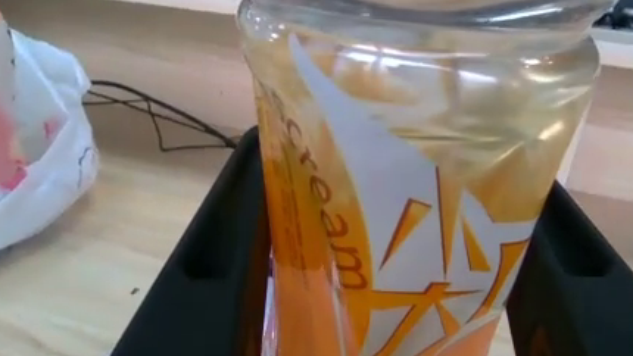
The distance between the lens and the point at <33, 75> is 40.2 cm.
The range from the camera to the point at <327, 221> is 8.2 cm.
The camera is separated from the point at <168, 222> by 42.1 cm.
Of the point at <460, 296> and the point at <55, 125>, the more remote from the camera is the point at <55, 125>.
In this image, the depth of the point at <2, 294> is roughly 32.8 cm.
The point at <632, 105> appears at a camera distance of 46.0 cm.
